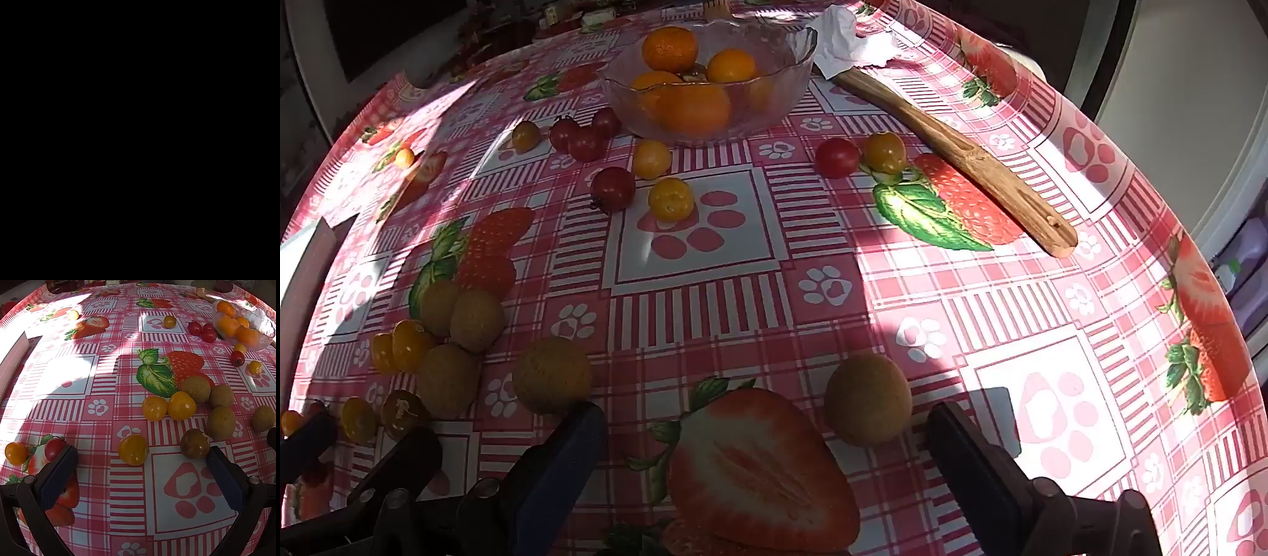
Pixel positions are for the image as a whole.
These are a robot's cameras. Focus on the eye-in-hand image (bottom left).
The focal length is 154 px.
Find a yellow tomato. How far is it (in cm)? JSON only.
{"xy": [132, 449], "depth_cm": 9.8}
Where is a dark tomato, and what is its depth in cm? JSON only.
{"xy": [194, 443], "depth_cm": 9.9}
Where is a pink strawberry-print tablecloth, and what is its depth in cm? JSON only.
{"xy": [100, 372], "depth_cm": 16.3}
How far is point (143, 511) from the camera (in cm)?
8.6
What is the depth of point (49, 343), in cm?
20.7
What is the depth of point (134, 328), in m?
0.220
